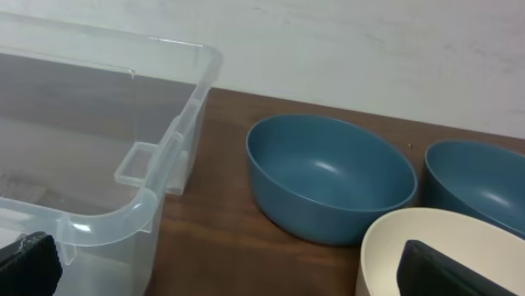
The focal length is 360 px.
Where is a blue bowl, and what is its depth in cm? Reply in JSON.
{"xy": [332, 176], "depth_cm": 41.4}
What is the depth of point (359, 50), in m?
0.54
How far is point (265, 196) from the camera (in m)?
0.33
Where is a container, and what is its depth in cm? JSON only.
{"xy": [40, 111], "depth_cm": 43.6}
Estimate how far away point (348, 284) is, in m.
0.30
